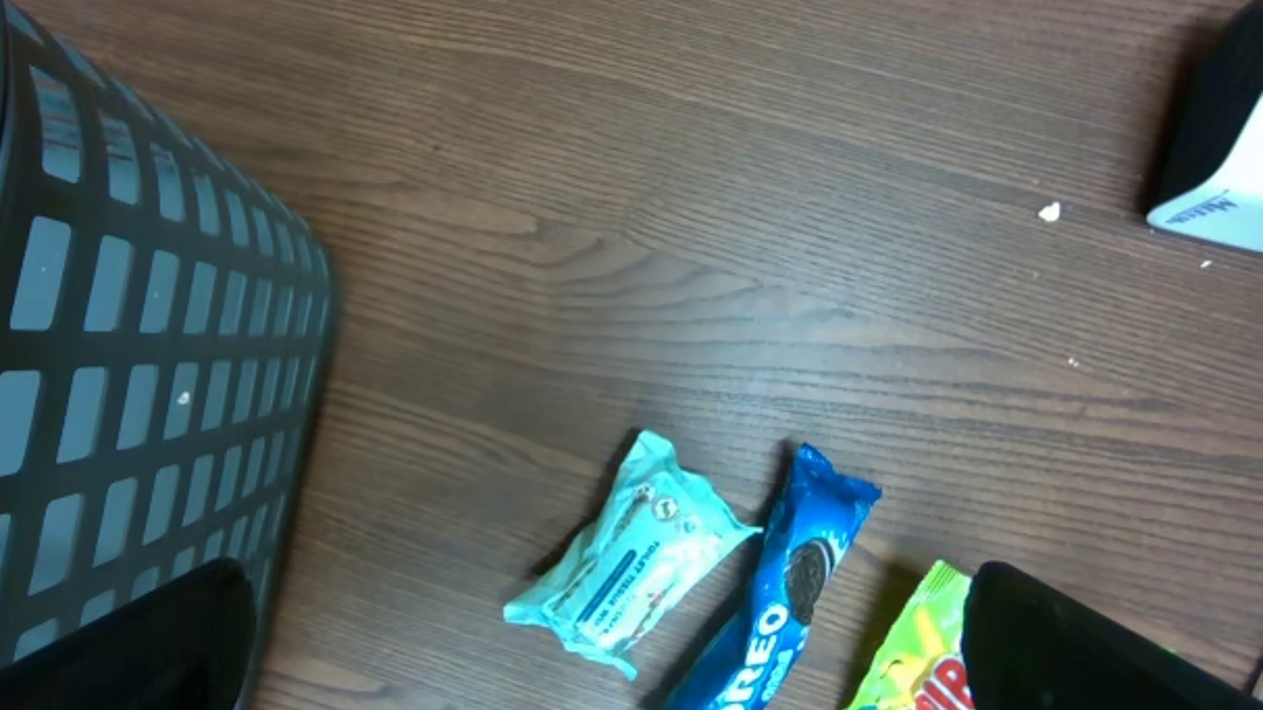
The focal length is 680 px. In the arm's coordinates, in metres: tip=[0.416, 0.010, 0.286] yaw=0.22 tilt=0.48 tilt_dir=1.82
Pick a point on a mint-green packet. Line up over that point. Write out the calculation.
Mint-green packet: pixel (635, 550)
Where the gripper would land: (606, 430)
Error right in the image ≈ 0.016 m
Error up in the image ≈ -0.060 m
Image right, in the arm's axes = (cos(yaw), sin(yaw)) = (cos(0.22), sin(0.22)) = (0.976, 0.218)
Image up, in the arm's axes = (-sin(yaw), cos(yaw)) = (-0.218, 0.976)
Move = error right × image right + error up × image up = 0.016 × (0.976, 0.218) + (-0.060) × (-0.218, 0.976) = (0.029, -0.055) m
Target = tip + move = (0.416, 0.010) + (0.029, -0.055) = (0.445, -0.045) m
Distance to move = √(0.029² + (-0.055)²) = 0.062 m
Lined up already (within 0.02 m)? 0.062 ≥ 0.02, so no
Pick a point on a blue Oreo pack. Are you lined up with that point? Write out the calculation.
Blue Oreo pack: pixel (783, 604)
Where the gripper would land: (606, 430)
Error right in the image ≈ 0.091 m
Error up in the image ≈ -0.084 m
Image right, in the arm's axes = (cos(yaw), sin(yaw)) = (cos(0.22), sin(0.22)) = (0.976, 0.218)
Image up, in the arm's axes = (-sin(yaw), cos(yaw)) = (-0.218, 0.976)
Move = error right × image right + error up × image up = 0.091 × (0.976, 0.218) + (-0.084) × (-0.218, 0.976) = (0.107, -0.062) m
Target = tip + move = (0.416, 0.010) + (0.107, -0.062) = (0.523, -0.052) m
Distance to move = √(0.107² + (-0.062)²) = 0.124 m
Lined up (within 0.02 m)? 0.124 ≥ 0.02, so no
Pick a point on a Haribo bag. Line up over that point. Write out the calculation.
Haribo bag: pixel (912, 671)
Where the gripper would land: (606, 430)
Error right in the image ≈ 0.161 m
Error up in the image ≈ -0.122 m
Image right, in the arm's axes = (cos(yaw), sin(yaw)) = (cos(0.22), sin(0.22)) = (0.976, 0.218)
Image up, in the arm's axes = (-sin(yaw), cos(yaw)) = (-0.218, 0.976)
Move = error right × image right + error up × image up = 0.161 × (0.976, 0.218) + (-0.122) × (-0.218, 0.976) = (0.184, -0.084) m
Target = tip + move = (0.416, 0.010) + (0.184, -0.084) = (0.600, -0.074) m
Distance to move = √(0.184² + (-0.084)²) = 0.202 m
Lined up already (within 0.02 m)? 0.202 ≥ 0.02, so no
